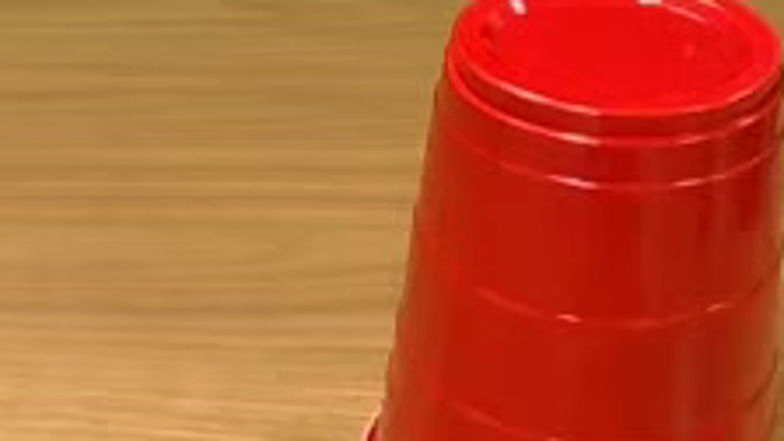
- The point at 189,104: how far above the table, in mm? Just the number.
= 0
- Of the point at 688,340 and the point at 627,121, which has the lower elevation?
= point at 688,340
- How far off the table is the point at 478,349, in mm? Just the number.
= 63
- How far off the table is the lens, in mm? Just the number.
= 228
